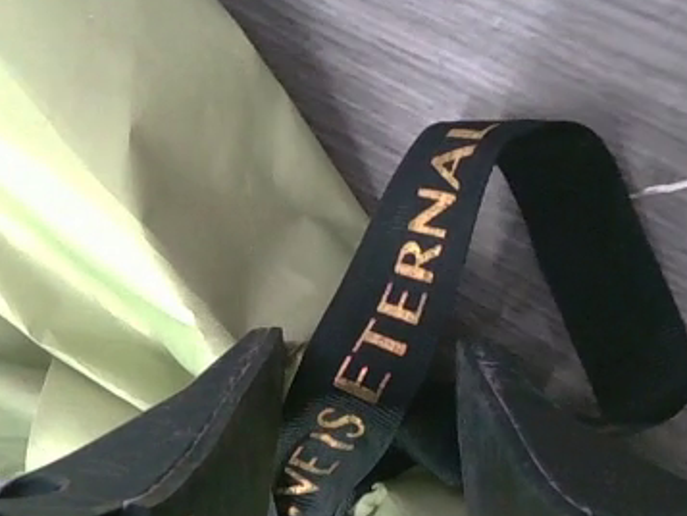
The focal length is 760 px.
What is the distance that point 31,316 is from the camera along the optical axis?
163 millimetres

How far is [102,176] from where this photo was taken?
0.146 metres

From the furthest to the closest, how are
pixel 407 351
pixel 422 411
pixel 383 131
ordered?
pixel 383 131
pixel 422 411
pixel 407 351

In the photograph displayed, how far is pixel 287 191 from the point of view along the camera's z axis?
0.168 metres

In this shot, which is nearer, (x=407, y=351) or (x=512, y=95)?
(x=407, y=351)

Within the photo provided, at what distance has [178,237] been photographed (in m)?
0.149

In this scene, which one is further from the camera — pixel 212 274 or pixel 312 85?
pixel 312 85

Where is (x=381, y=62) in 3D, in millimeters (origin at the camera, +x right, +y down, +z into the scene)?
(9, -47, 183)

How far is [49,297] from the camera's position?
164 millimetres

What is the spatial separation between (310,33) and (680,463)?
13.5 cm

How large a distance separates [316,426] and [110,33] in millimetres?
89

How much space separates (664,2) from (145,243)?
0.113 m

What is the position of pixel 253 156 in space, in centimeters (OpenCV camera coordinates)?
(-2.0, -2.2, 16.6)

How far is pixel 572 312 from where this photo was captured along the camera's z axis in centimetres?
16.9

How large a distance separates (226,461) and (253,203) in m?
0.079

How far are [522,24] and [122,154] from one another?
89mm

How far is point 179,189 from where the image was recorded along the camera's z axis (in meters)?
0.153

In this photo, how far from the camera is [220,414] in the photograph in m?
0.099

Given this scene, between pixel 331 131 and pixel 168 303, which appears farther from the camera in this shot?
pixel 331 131

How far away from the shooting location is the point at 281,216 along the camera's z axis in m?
0.166

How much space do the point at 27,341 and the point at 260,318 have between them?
63 millimetres

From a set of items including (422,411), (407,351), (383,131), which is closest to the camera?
(407,351)

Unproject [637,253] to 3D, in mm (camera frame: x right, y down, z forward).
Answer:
(63, -1, 158)
